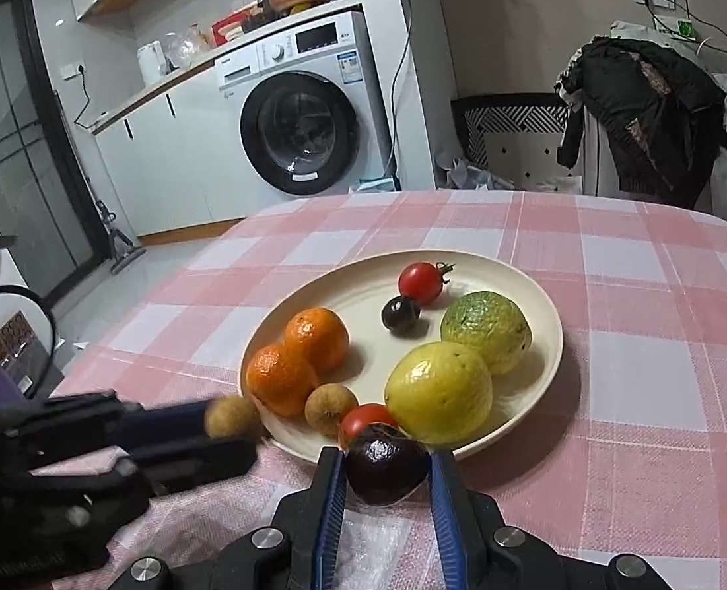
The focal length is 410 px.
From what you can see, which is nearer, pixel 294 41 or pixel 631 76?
pixel 631 76

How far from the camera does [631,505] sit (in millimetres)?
146

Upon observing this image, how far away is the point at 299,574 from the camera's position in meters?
0.061

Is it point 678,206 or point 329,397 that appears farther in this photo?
point 678,206

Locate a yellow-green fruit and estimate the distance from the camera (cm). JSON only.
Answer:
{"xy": [440, 391], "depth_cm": 18.1}

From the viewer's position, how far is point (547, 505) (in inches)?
6.35

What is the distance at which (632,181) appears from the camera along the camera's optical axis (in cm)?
93.6

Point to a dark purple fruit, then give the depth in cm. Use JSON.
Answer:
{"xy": [386, 462], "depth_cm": 11.2}

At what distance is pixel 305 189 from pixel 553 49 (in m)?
1.499

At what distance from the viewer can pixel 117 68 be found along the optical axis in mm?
2252

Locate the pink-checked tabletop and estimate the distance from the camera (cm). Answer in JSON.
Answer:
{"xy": [697, 435], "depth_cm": 16.4}

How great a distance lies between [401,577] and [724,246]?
18.34 inches

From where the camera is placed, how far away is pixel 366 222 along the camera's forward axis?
0.484 m

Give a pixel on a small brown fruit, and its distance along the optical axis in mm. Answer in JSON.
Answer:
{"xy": [330, 409], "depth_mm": 216}

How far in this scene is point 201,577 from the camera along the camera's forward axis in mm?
61

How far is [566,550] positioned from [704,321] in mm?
226

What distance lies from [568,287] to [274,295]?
26.5cm

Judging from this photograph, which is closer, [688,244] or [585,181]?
[688,244]

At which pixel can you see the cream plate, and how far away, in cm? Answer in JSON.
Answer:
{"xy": [554, 330], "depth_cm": 22.8}

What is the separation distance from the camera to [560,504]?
0.160m

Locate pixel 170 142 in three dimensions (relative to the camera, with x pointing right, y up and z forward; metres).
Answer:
(-1.115, 0.923, 2.049)

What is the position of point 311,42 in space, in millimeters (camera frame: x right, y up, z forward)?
(-209, 988, 1337)
